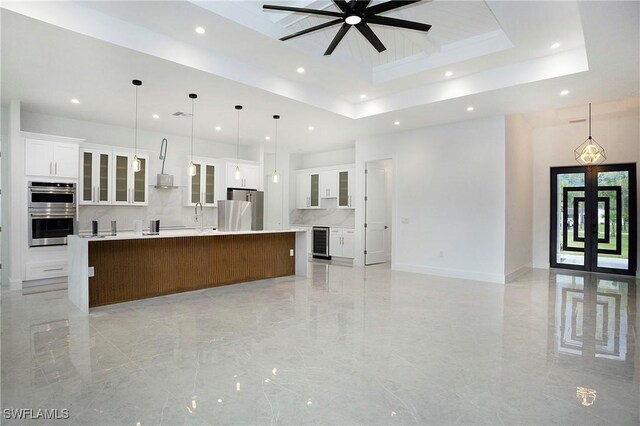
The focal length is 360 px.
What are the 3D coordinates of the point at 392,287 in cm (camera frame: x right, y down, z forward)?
(119, 122, 590)

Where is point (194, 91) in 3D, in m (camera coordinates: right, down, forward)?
(-1.83, -1.77, 5.25)

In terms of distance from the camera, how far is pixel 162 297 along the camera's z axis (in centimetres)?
509

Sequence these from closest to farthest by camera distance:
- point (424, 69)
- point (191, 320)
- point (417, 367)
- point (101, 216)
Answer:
1. point (417, 367)
2. point (191, 320)
3. point (424, 69)
4. point (101, 216)

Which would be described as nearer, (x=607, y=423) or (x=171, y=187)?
(x=607, y=423)

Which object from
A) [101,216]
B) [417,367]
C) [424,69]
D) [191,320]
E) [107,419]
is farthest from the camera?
[101,216]

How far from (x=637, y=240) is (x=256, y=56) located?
26.2 feet

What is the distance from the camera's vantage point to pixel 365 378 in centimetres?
265

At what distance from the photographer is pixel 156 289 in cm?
504

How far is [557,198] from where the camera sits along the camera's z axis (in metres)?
8.10

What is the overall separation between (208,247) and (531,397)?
14.8ft

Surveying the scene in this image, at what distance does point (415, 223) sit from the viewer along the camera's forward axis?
748 cm

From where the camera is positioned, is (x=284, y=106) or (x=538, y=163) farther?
(x=538, y=163)

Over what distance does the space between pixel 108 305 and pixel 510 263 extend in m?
6.59

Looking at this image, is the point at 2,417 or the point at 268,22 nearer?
the point at 2,417

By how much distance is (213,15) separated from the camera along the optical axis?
12.2 ft

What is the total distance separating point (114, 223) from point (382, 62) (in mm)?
4514

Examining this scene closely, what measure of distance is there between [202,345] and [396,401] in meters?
1.83

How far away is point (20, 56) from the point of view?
4125 millimetres

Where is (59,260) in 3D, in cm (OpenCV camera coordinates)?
(-446, 81, 617)

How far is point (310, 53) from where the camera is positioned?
4699 millimetres

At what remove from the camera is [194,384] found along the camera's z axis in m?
2.54

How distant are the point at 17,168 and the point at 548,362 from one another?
7458 millimetres
